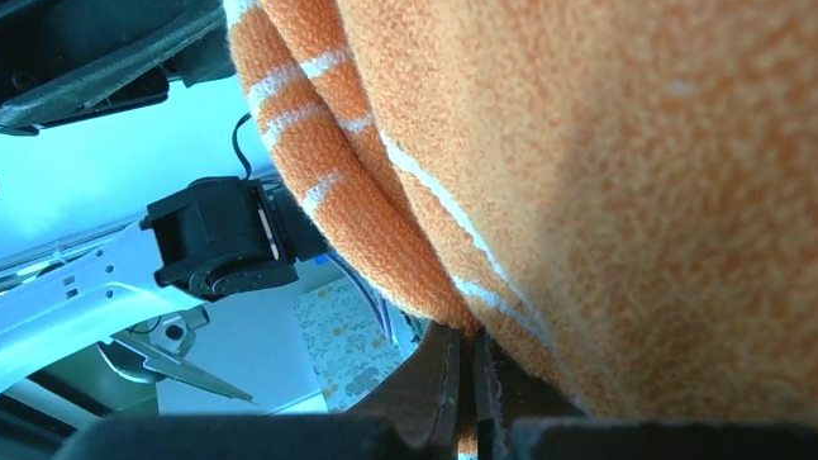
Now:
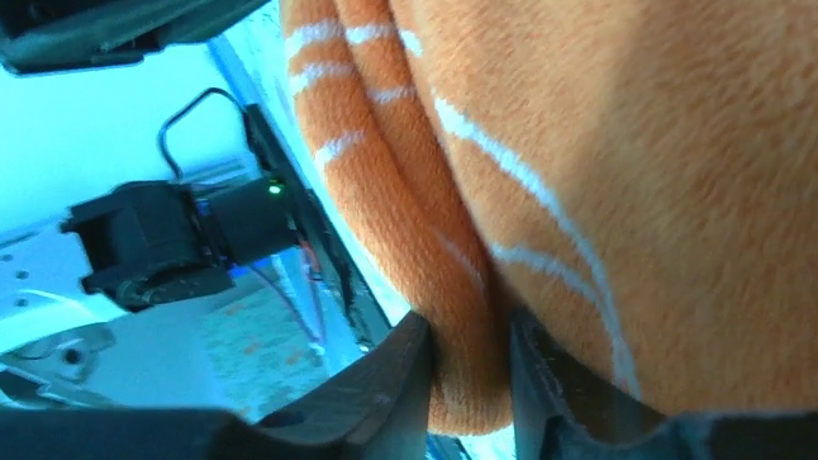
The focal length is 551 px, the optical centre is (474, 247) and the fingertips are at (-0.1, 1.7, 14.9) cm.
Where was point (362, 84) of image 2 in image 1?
[331, 118]
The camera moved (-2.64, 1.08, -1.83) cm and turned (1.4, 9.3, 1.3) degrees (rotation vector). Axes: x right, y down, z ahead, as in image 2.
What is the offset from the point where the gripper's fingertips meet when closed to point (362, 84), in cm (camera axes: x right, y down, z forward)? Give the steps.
Match in image 1: (331, 118)
Lens distortion: small
Corrected for the turn = (331, 118) rotated by (-1.4, -9.3, -1.3) degrees = (229, 130)
Parallax in x = 229 - 362 = -133 px
Pixels from centre = 229 - 474 = -245 px
Depth = (focal length * move right - pixels from centre * move ahead) / parallax = (551 * (-2.64) - (-245) * (-1.83)) / (-133) = (-1454.64 - 448.35) / (-133) = -1902.99 / (-133) = 14.3 cm
Right of the camera = (x - centre x) * depth / focal length = (362 - 474) * 14.3 / 551 = -2.9 cm
Down from the camera = (y - centre y) * depth / focal length = (84 - 247) * 14.3 / 551 = -4.2 cm
Offset = (right, down, depth) - fingertips = (-2.9, -4.2, 14.3) - (-0.1, 1.7, 14.9) = (-2.8, -5.9, -0.6) cm
Between the fingers? no
